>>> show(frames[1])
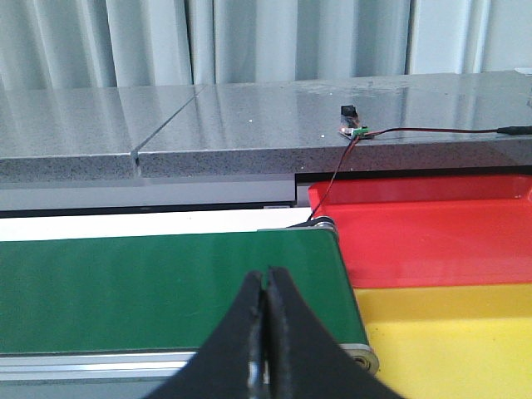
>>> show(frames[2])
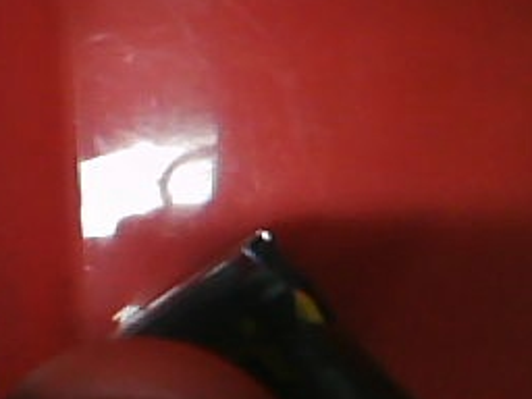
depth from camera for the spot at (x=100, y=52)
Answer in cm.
17.6
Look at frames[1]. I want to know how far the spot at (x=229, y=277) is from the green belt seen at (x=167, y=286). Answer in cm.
5.1
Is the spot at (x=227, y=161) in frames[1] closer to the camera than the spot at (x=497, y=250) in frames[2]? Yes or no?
no
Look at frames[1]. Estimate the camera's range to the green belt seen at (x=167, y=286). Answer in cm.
32.8
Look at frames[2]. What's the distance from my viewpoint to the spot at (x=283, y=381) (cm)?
11.1
